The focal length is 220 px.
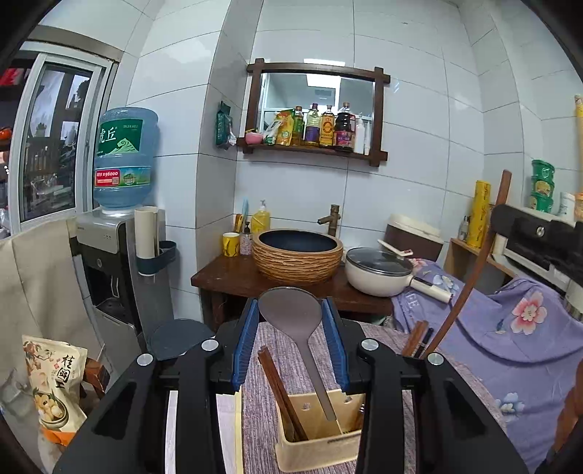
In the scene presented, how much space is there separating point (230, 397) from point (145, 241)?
566 mm

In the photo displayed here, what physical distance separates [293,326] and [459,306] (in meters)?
0.127

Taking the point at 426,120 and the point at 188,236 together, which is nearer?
the point at 188,236

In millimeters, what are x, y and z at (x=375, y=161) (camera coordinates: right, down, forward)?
(421, -419, 1008)

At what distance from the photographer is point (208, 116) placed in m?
0.744

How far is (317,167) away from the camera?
1.097 m

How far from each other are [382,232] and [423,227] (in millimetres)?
262

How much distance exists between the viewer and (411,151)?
3.284 feet

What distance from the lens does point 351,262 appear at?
81.6 centimetres

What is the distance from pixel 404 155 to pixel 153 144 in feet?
3.922

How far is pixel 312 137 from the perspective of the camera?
97.7 centimetres

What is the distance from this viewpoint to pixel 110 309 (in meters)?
0.703

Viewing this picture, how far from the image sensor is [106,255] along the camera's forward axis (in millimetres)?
600

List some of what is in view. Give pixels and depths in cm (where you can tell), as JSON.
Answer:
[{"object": "purple floral cloth", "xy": [510, 321]}, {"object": "stick", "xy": [471, 282], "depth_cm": 12.7}, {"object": "lidded white pot", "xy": [379, 272], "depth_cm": 73.8}, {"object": "cream utensil holder", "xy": [321, 443]}, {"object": "water dispenser", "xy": [120, 226]}, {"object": "grey rice paddle", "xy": [292, 314], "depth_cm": 12.2}]

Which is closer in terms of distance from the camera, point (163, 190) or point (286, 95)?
point (163, 190)

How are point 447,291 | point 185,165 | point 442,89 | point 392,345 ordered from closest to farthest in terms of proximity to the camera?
1. point 392,345
2. point 447,291
3. point 185,165
4. point 442,89

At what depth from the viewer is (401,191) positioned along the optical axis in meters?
1.069

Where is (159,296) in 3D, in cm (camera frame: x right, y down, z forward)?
(-58.3, 22.6, 84.4)
